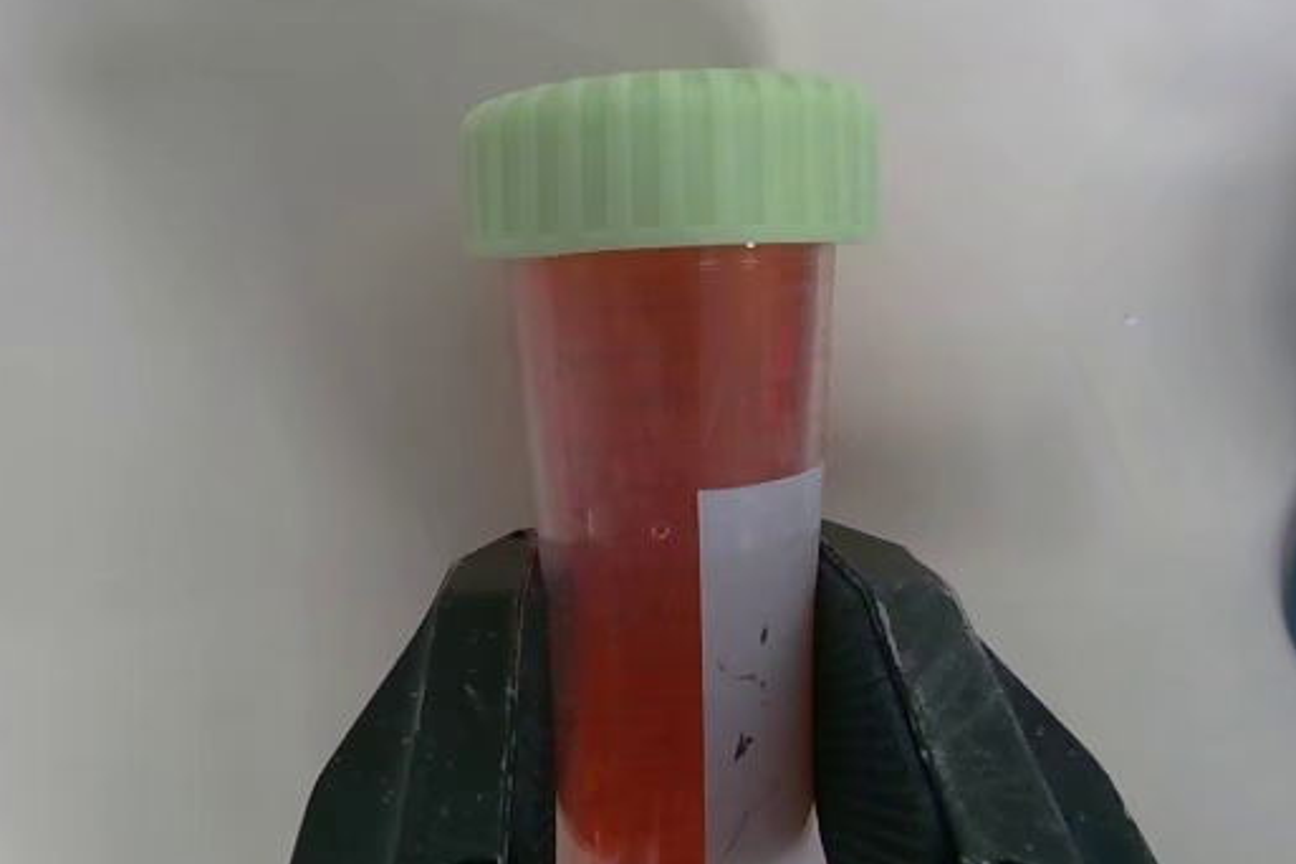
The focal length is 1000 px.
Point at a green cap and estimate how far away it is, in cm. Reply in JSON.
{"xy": [642, 157], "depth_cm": 6.9}
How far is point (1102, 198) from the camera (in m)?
0.096
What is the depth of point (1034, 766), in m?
0.062
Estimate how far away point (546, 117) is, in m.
0.070
